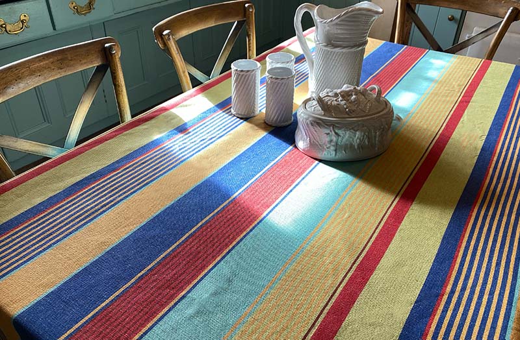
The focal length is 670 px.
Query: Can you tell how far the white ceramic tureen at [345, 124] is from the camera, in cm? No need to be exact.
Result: 143 centimetres
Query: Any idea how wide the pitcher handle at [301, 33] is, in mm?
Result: 50 millimetres
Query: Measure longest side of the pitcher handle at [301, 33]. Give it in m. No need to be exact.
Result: 0.18 metres
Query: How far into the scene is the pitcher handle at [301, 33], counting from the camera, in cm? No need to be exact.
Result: 161 centimetres
